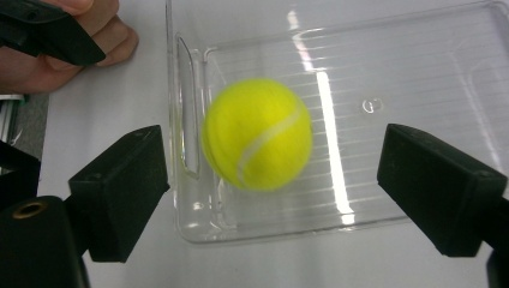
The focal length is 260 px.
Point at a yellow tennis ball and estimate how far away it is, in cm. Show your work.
Location: (257, 135)
Opposite edges: (202, 134), (311, 134)
Apparent size = 311 − 202 = 109 px
Real size ≈ 6.2 cm
Depth = focal length × real size ÷ apparent size = 260 × 6.2 ÷ 109 = 14.8 cm
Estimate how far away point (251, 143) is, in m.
0.138
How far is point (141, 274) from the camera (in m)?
0.185
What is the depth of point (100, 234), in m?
0.065
